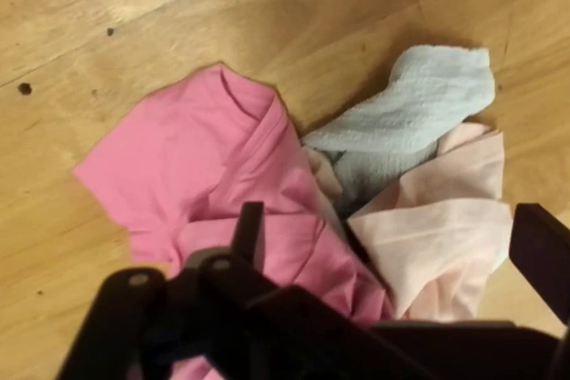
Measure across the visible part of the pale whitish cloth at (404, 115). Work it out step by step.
Actual size ≈ 14.5 cm
Opposite edges: (336, 174), (483, 49)
Size in pixels = sqrt((483 - 336)^2 + (174 - 49)^2) = 193 px
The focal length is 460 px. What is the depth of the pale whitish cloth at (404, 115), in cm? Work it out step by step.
Distance = focal length * actual size / size in pixels = 460 * 14.5 / 193 = 34.6 cm
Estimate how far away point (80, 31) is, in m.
0.329
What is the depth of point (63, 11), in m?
0.324
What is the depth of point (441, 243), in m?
0.316
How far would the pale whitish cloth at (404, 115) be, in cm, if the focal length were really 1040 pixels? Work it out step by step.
Distance = focal length * actual size / size in pixels = 1040 * 14.5 / 193 = 78.1 cm
